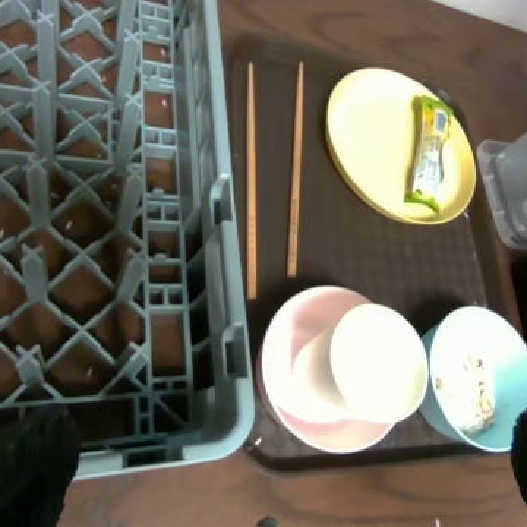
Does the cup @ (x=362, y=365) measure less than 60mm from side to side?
no
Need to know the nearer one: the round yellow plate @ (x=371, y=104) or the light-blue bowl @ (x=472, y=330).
the light-blue bowl
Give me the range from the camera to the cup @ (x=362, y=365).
30.8cm
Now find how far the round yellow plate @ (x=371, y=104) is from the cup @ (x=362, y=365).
31.6cm
